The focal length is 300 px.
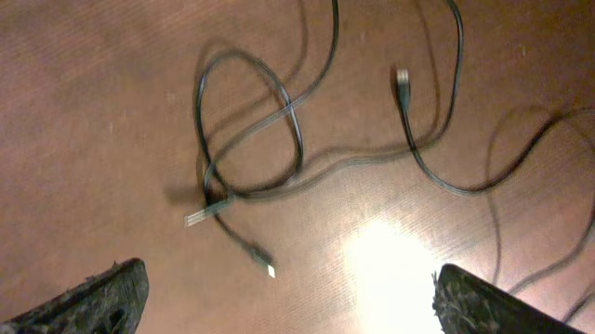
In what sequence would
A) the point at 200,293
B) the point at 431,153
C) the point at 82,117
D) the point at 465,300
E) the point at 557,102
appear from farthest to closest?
1. the point at 557,102
2. the point at 431,153
3. the point at 200,293
4. the point at 82,117
5. the point at 465,300

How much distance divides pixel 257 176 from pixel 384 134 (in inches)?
4.19

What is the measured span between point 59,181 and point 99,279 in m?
0.16

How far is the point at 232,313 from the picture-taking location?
0.774 ft

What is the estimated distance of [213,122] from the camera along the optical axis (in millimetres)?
211

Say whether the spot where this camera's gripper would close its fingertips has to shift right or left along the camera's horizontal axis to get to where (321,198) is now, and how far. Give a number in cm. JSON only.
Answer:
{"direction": "right", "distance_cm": 2.1}

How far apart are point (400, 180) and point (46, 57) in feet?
0.86

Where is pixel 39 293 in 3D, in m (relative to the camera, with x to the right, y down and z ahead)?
(-0.173, 0.086, 0.202)

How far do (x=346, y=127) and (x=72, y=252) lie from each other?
0.21m

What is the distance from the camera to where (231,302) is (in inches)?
9.22

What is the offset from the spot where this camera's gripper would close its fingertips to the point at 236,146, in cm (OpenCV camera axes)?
(-4.2, -4.9, 12.3)

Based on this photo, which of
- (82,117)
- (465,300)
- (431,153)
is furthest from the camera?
(431,153)

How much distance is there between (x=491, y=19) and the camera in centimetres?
24.9

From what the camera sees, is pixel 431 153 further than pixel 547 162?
No

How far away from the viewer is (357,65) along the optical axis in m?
0.23

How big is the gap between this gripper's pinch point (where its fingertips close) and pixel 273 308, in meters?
0.17

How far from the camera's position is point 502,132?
26.9 cm

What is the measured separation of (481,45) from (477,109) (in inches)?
2.06

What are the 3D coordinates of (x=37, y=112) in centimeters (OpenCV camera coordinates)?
(-16.1, -3.4, 18.7)

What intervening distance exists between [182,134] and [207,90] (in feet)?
0.11

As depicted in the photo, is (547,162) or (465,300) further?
(547,162)

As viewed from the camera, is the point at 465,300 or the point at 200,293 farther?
the point at 200,293

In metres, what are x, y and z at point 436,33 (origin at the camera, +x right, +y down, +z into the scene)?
(0.113, -0.106, 0.240)

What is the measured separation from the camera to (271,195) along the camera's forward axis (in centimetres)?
22.9

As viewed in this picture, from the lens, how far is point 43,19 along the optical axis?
180 mm

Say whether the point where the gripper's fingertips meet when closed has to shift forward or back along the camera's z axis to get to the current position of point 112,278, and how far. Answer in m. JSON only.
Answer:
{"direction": "back", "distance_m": 0.018}

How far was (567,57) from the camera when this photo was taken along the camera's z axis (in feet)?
0.90
